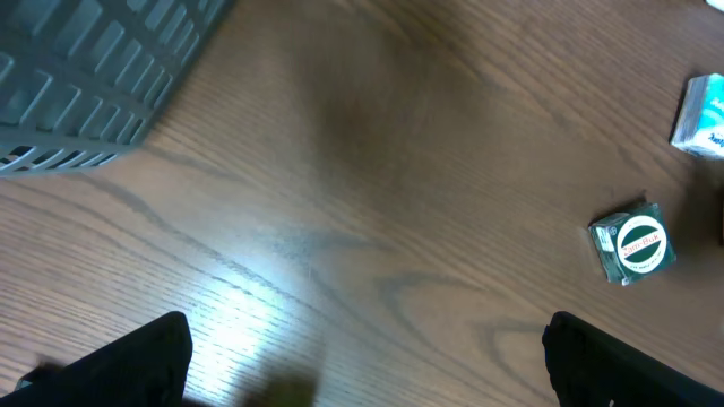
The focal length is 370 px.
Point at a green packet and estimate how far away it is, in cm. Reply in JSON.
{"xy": [629, 235], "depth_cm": 35.2}
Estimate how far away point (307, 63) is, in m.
0.327
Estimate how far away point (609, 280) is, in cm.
37.6
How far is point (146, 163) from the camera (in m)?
0.308
